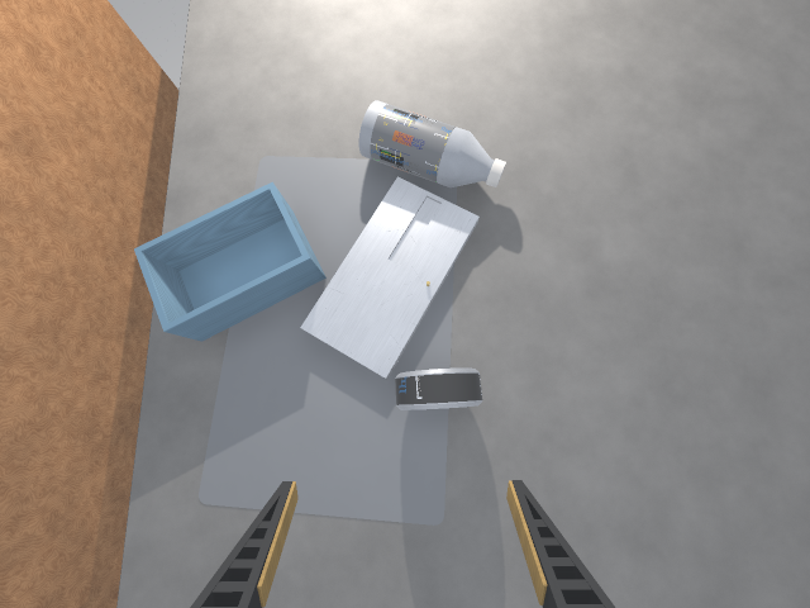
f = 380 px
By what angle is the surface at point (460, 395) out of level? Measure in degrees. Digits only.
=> 25
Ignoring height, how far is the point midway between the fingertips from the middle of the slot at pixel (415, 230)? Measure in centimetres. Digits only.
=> 22.2
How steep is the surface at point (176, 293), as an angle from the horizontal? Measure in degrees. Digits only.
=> 90
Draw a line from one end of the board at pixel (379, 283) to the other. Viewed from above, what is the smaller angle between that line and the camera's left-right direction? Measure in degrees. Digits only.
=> 60
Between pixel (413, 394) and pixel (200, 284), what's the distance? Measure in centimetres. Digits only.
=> 30.1
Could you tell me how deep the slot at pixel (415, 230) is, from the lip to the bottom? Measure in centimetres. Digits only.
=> 0.4
